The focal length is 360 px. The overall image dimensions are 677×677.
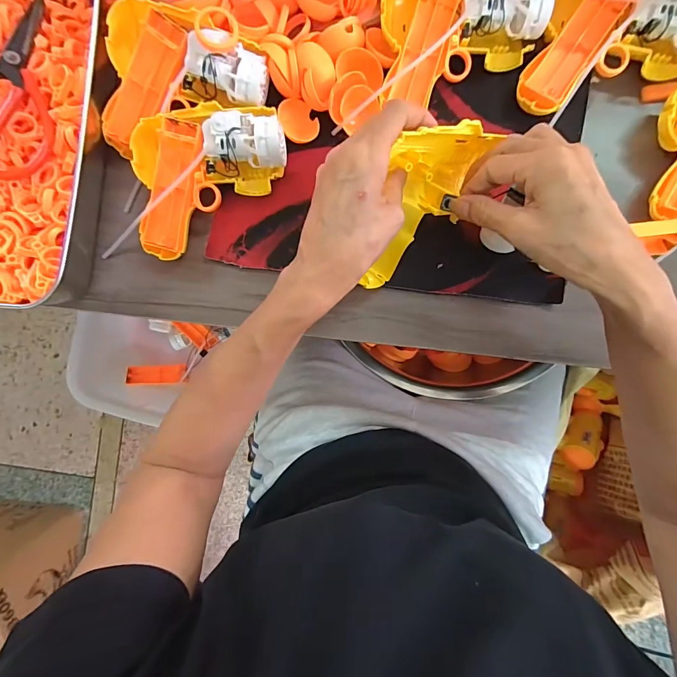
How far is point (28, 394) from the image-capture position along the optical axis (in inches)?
42.90

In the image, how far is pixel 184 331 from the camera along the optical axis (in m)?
0.61

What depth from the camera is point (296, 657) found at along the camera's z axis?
16.4 centimetres

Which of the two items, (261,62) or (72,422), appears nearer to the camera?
(261,62)

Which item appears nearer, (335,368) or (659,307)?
(659,307)

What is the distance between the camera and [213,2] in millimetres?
304

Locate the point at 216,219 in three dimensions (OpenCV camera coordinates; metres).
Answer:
(-0.116, -0.113, 0.346)

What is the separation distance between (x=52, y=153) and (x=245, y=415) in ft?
0.95

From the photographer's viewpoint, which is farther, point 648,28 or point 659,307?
point 648,28

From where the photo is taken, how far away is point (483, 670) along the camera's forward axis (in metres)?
0.16

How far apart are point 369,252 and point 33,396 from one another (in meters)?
1.28

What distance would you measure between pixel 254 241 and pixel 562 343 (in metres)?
0.29

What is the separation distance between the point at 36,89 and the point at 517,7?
415 millimetres

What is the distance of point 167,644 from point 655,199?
1.488 ft

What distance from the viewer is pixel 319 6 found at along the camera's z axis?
32.2 centimetres

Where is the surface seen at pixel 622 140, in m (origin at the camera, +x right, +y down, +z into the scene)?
(0.261, -0.182, 0.334)

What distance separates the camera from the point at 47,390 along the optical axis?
3.525 ft

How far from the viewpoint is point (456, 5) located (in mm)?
304

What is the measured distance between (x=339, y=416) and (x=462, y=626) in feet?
0.85

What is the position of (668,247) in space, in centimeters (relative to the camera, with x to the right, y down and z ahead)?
(28.1, -7.7, 30.9)

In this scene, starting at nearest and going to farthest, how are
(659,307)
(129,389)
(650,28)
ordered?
(659,307)
(650,28)
(129,389)

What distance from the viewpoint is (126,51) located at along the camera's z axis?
1.049ft

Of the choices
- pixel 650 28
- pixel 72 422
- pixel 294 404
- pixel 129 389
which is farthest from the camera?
pixel 72 422
